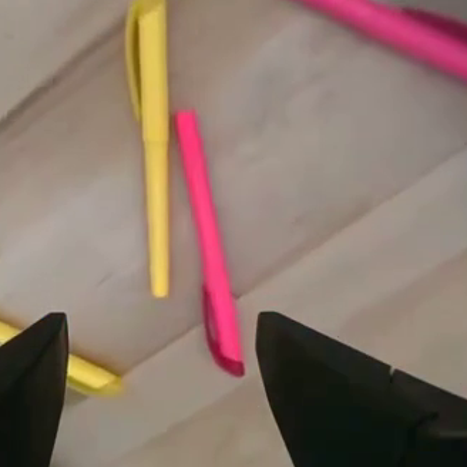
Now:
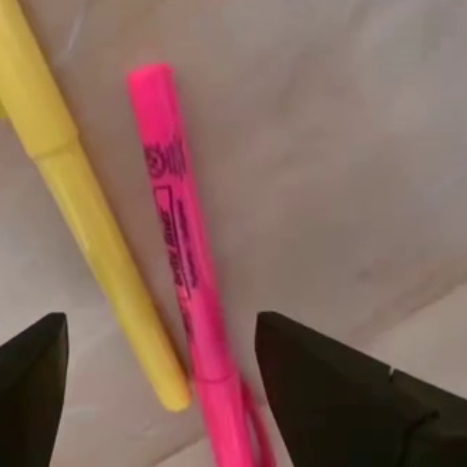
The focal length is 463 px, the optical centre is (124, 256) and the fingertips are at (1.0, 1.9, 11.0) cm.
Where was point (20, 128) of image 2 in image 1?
[146, 127]
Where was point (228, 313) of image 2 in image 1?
[223, 236]
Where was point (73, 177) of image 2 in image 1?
[159, 158]
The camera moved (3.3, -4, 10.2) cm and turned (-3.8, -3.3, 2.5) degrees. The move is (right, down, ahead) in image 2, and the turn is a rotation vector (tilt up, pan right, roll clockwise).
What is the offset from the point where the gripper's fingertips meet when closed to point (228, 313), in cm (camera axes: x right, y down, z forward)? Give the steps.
Match in image 1: (223, 236)
Lens distortion: small
With the camera's turn undone = (223, 236) rotated by (3.8, 3.3, -2.5) degrees = (250, 200)
Parallax in y = 200 − 313 = -113 px
Pixels from centre = 200 − 256 = -56 px
Depth = (focal length × move down − pixels from centre × move ahead) / parallax = (463 × (-4) − (-56) × 10.2) / (-113) = (-1852 − (-571.2)) / (-113) = -1280.8 / (-113) = 11.3 cm
Right of the camera = (x − centre x) × depth / focal length = (228 − 124) × 11.3 / 463 = 2.5 cm
Down from the camera = (y − centre y) × depth / focal length = (313 − 256) × 11.3 / 463 = 1.4 cm
From the fingertips = (right, down, depth) − fingertips = (2.5, 1.4, 11.3) − (1.0, 1.9, 11.0) = (1.5, -0.5, 0.3) cm
Is that point where the fingertips would close? maybe
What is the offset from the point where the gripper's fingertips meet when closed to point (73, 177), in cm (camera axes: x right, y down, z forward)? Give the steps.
Match in image 1: (159, 158)
Lens distortion: small
With the camera's turn undone = (159, 158) rotated by (3.8, 3.3, -2.5) degrees = (182, 123)
Parallax in x = 182 − 73 = 109 px
Pixels from centre = 182 − 124 = 58 px
Depth = (focal length × move right − pixels from centre × move ahead) / parallax = (463 × 3.3 − 58 × 10.2) / 109 = (1527.9 − 591.6) / 109 = 936.3 / 109 = 8.6 cm
Right of the camera = (x − centre x) × depth / focal length = (73 − 124) × 8.6 / 463 = -0.9 cm
Down from the camera = (y − centre y) × depth / focal length = (177 − 256) × 8.6 / 463 = -1.5 cm
From the fingertips = (right, down, depth) − fingertips = (-0.9, -1.5, 8.6) − (1.0, 1.9, 11.0) = (-1.9, -3.4, -2.4) cm
Is that point where the fingertips would close? no
